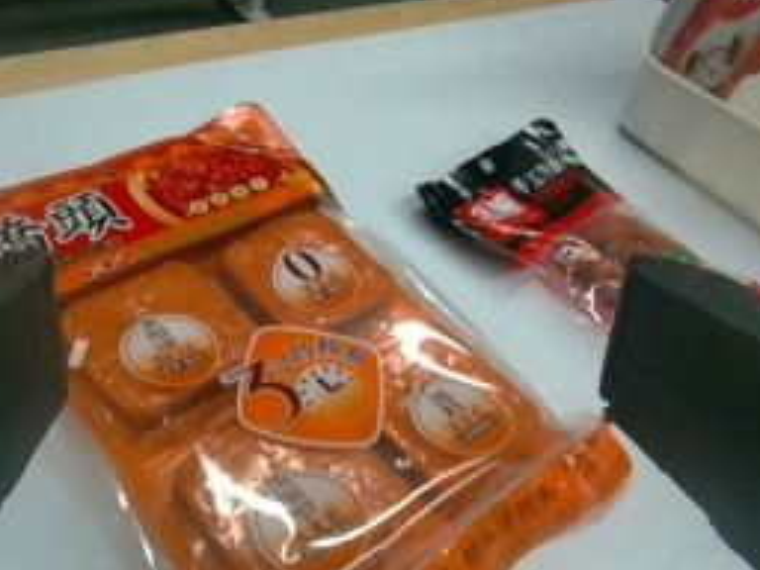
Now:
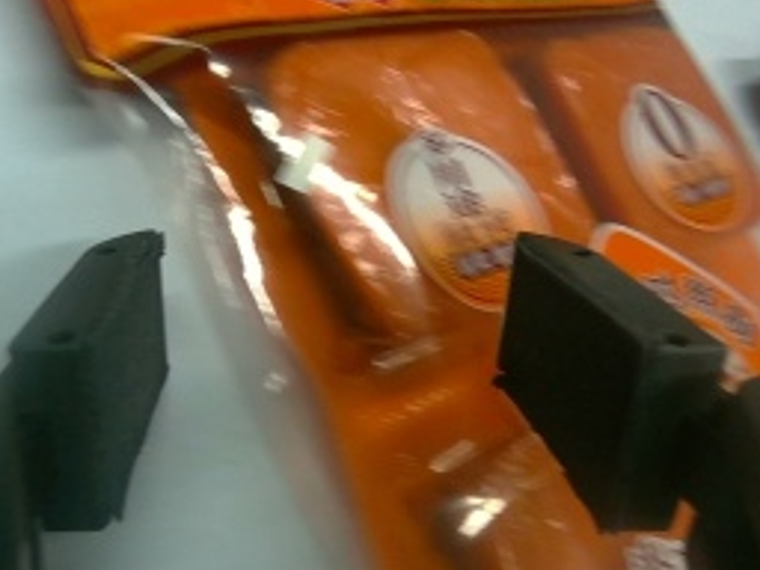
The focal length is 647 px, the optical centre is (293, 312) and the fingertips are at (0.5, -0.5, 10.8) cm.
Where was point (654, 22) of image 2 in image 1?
[308, 208]
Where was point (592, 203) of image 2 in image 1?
[255, 319]
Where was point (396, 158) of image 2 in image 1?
[126, 336]
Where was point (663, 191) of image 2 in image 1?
[301, 300]
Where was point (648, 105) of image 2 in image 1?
[290, 258]
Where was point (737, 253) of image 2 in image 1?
[357, 317]
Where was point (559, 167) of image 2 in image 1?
[233, 308]
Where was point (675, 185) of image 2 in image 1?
[309, 294]
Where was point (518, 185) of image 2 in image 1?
[198, 326]
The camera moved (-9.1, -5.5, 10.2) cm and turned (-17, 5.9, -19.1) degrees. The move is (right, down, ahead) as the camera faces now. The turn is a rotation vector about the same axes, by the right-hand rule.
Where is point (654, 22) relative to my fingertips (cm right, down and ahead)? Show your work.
Same point in image 1: (308, 208)
Lens distortion: small
Without the rotation = (308, 208) rotated by (17, -5.9, 19.1) degrees = (311, -1)
Disparity in x = 311 - 654 = -343 px
Pixels from centre = 311 - 293 = 18 px
Depth = (focal length · move right - pixels from centre · move ahead) / disparity = (647 · (-9.1) - 18 · 10.2) / (-343) = (-5887.7 - 183.6) / (-343) = -6071.3 / (-343) = 17.7 cm
Right of the camera = (x - centre x) · depth / focal length = (654 - 293) · 17.7 / 647 = 9.9 cm
Down from the camera = (y - centre y) · depth / focal length = (22 - 312) · 17.7 / 647 = -7.9 cm
Offset = (right, down, depth) - fingertips = (9.9, -7.9, 17.7) - (0.5, -0.5, 10.8) = (9.4, -7.4, 6.9) cm
Would closing now pinch that exact spot? no
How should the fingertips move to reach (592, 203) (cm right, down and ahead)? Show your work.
Same point in image 1: (255, 319)
Lens distortion: small
Without the rotation = (255, 319) rotated by (17, -5.9, 19.1) degrees = (218, 99)
Disparity in x = 218 - 592 = -374 px
Pixels from centre = 218 - 293 = -75 px
Depth = (focal length · move right - pixels from centre · move ahead) / disparity = (647 · (-9.1) - (-75) · 10.2) / (-374) = (-5887.7 - (-765)) / (-374) = -5122.7 / (-374) = 13.7 cm
Right of the camera = (x - centre x) · depth / focal length = (592 - 293) · 13.7 / 647 = 6.3 cm
Down from the camera = (y - centre y) · depth / focal length = (203 - 312) · 13.7 / 647 = -2.3 cm
Offset = (right, down, depth) - fingertips = (6.3, -2.3, 13.7) - (0.5, -0.5, 10.8) = (5.8, -1.8, 2.9) cm
Would closing now pinch that exact spot? no
